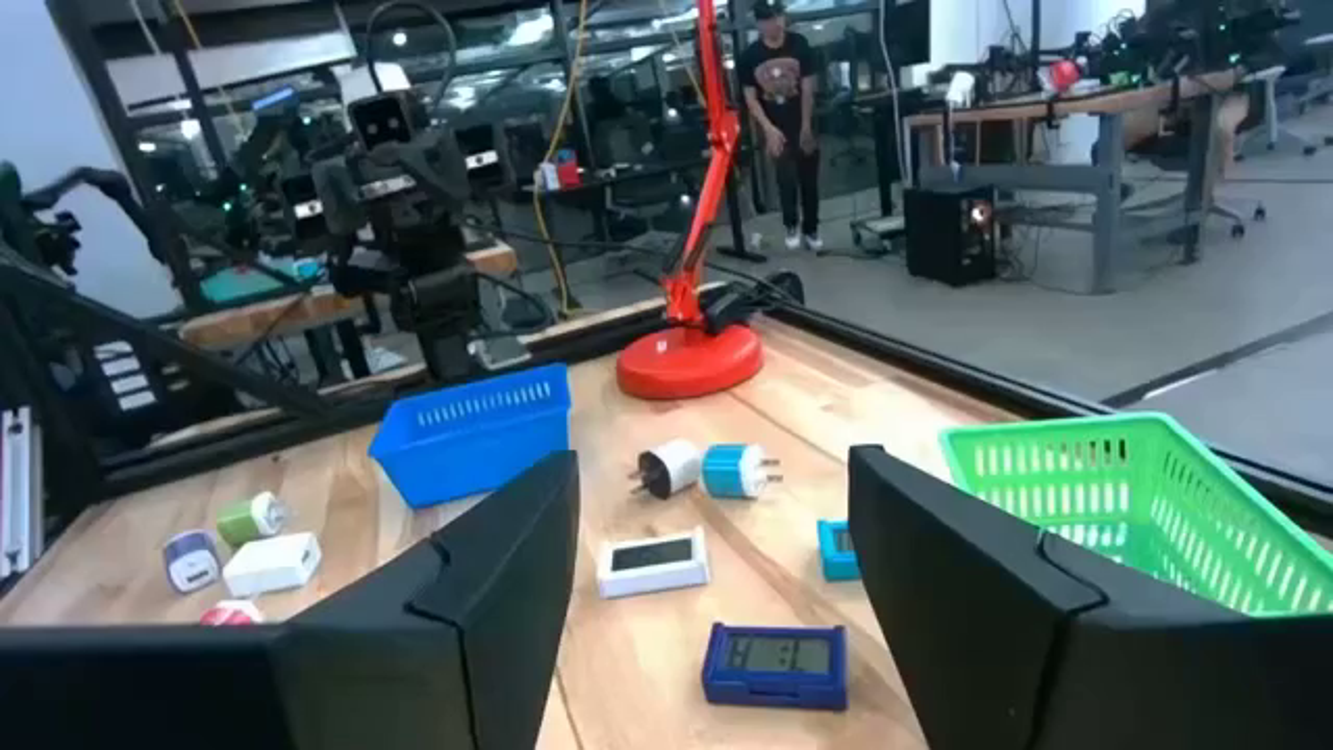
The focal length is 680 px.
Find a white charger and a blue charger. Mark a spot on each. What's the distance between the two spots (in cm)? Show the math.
White charger: at (271, 565), depth ≈ 44.1 cm
Blue charger: at (830, 561), depth ≈ 35.8 cm
Offset across the image ≈ 34.6 cm
Depth offset = 44.1 - 35.8 = 8.3 cm
Total distance = sqrt(offset across the image^2 + depth offset^2) = sqrt(34.6^2 + 8.3^2) = 35.6 cm
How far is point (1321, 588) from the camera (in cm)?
24.7
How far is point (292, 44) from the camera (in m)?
3.30
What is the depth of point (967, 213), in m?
3.20
